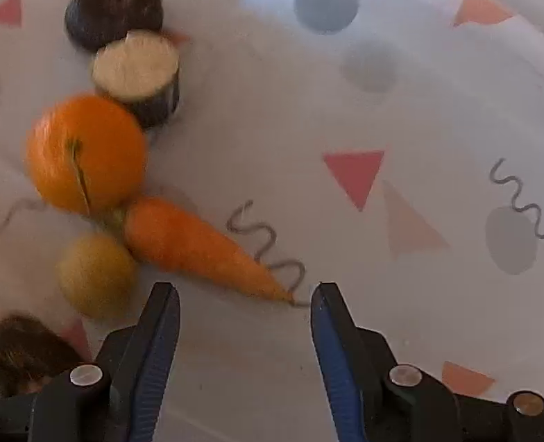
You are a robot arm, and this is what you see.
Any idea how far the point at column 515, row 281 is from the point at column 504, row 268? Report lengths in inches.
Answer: As the crow flies, the point at column 515, row 281 to the point at column 504, row 268 is 0.3 inches.
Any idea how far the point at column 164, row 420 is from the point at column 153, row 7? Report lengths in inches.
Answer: As the crow flies, the point at column 164, row 420 to the point at column 153, row 7 is 6.3 inches.
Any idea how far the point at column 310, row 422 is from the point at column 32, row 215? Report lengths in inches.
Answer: As the crow flies, the point at column 310, row 422 to the point at column 32, row 215 is 4.9 inches.
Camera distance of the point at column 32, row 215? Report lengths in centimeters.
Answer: The z-distance from the camera to the point at column 32, row 215 is 14.1 centimeters.
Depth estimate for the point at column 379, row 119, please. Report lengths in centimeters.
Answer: The camera sees the point at column 379, row 119 at a depth of 17.9 centimeters.
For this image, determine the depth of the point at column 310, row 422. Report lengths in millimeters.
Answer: The point at column 310, row 422 sits 134 millimeters from the camera.
